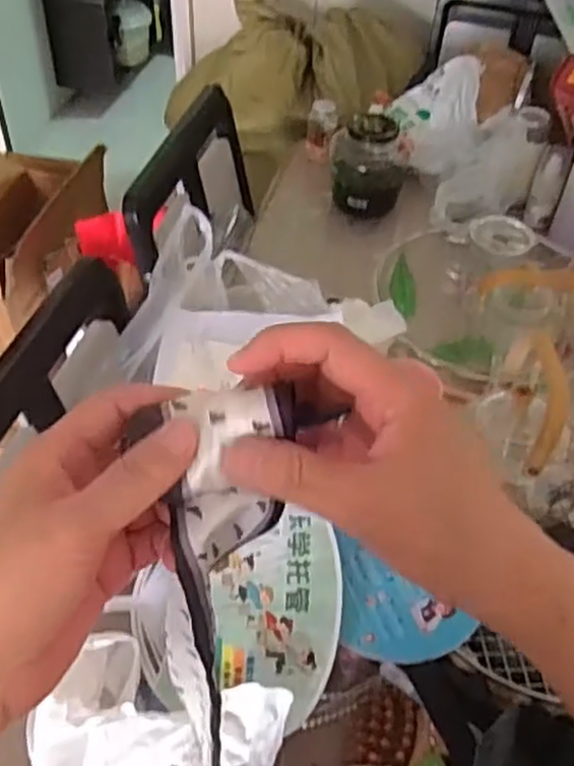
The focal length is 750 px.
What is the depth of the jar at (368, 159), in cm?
118.2
